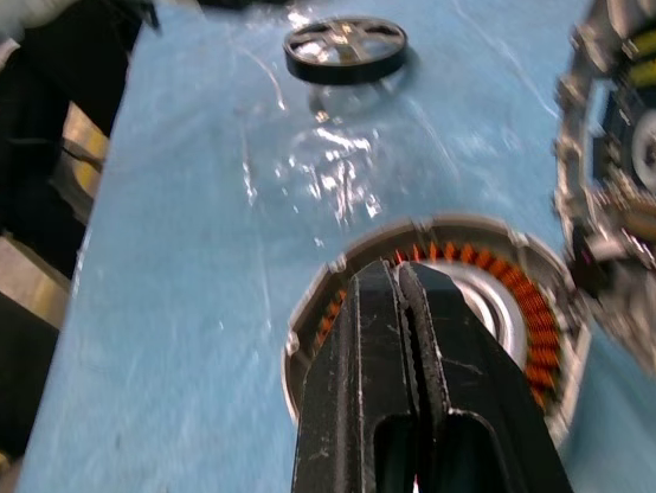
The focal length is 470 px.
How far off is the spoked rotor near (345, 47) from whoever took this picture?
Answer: 31.1 cm.
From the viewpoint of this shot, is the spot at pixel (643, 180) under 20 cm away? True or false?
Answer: True.
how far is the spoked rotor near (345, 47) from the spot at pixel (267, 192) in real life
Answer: 11.7 cm.
